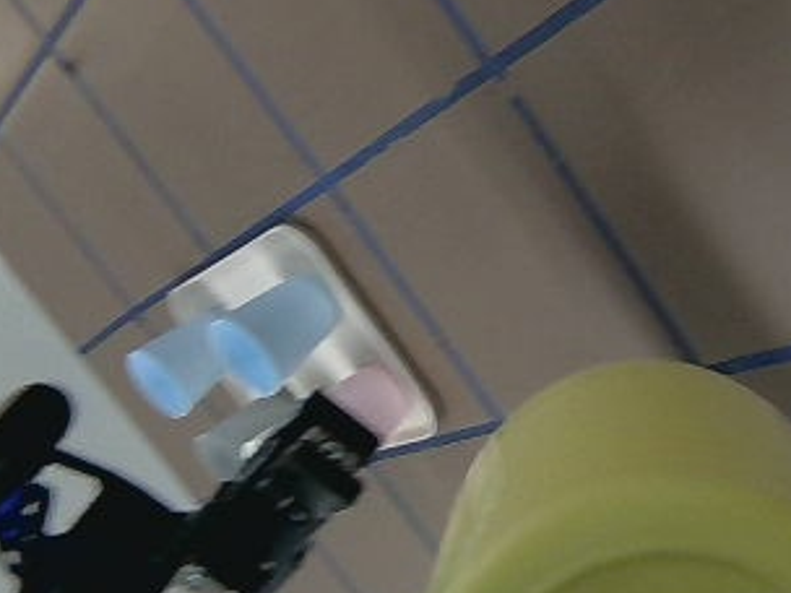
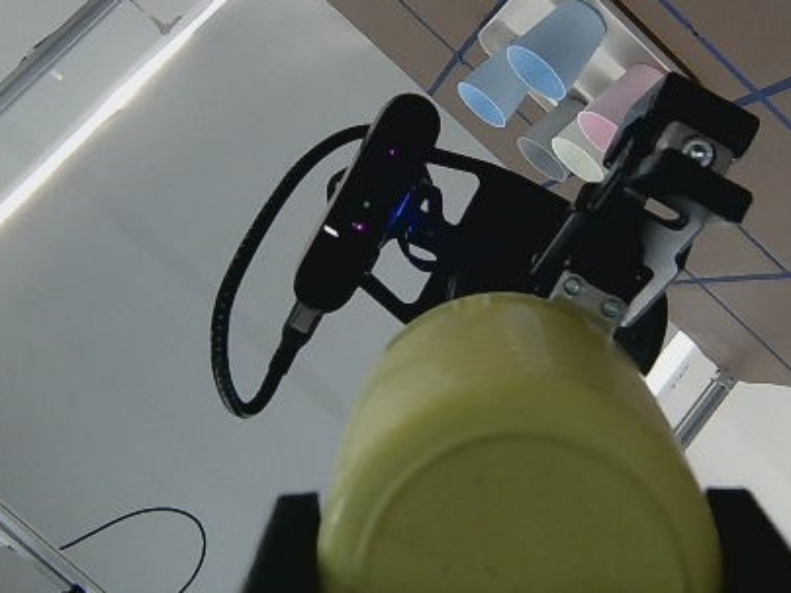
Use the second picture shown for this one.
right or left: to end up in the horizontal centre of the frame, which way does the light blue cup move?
Left.
